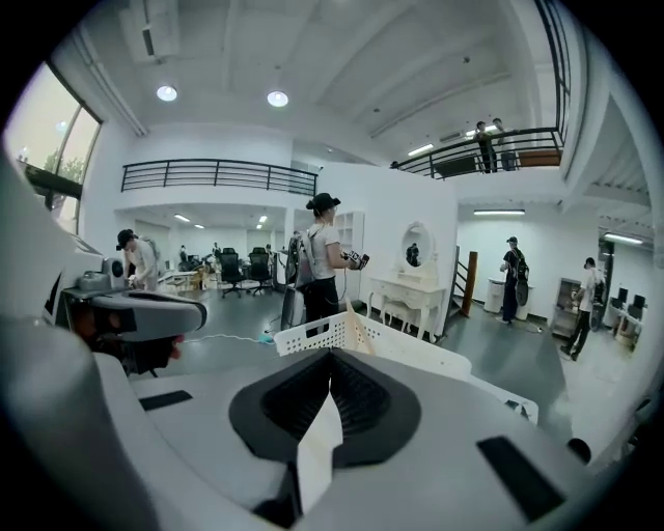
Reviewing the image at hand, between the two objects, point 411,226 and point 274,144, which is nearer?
point 411,226

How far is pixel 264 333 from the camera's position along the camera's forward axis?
1926mm

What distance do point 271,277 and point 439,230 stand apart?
3.635 meters

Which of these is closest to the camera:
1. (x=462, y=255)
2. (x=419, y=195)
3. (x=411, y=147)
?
(x=419, y=195)

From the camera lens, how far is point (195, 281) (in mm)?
3158

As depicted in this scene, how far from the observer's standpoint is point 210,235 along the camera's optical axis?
601.3 cm

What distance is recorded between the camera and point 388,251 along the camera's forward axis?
2470 millimetres

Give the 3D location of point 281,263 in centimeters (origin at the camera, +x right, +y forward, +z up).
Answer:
(-122.6, 368.3, 14.4)

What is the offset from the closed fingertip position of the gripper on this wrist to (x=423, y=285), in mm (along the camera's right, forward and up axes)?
(1170, 1714, -148)

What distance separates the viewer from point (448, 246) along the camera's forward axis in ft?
5.468

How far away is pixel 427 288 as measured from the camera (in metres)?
1.659

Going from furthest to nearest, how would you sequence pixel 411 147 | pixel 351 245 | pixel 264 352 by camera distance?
pixel 411 147 > pixel 351 245 > pixel 264 352

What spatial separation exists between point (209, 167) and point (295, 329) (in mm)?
5135

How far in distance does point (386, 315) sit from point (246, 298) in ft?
9.418

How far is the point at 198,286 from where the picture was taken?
328.6 centimetres

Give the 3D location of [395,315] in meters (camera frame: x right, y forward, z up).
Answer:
(1.031, 2.388, -0.747)

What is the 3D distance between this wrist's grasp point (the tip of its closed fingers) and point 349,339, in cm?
40.7

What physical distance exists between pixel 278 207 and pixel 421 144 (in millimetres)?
6379

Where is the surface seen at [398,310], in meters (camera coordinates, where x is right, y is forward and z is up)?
(0.931, 2.057, -0.570)

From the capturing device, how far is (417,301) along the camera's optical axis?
1.647 m

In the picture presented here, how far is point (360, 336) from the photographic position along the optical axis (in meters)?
0.450

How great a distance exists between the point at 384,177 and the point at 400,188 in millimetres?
437

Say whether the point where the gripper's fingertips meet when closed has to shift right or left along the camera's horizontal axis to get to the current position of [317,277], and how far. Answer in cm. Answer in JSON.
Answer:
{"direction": "left", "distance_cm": 9.8}

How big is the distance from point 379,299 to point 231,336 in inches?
91.97

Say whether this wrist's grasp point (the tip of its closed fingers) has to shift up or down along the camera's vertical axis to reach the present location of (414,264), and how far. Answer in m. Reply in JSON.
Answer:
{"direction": "up", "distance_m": 0.124}

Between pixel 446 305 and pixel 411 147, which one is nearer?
pixel 446 305

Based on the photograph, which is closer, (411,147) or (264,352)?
(264,352)
